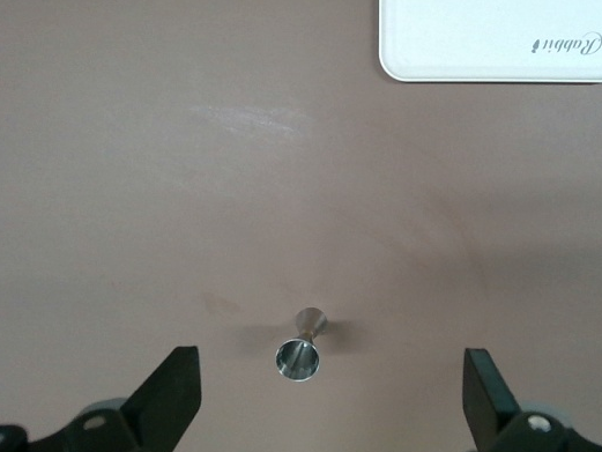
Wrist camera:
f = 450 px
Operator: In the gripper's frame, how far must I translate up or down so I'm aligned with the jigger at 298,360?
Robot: down: 13.5 centimetres
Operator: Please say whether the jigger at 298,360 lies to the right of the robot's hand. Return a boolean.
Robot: false
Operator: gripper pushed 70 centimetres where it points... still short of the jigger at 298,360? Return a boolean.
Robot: false
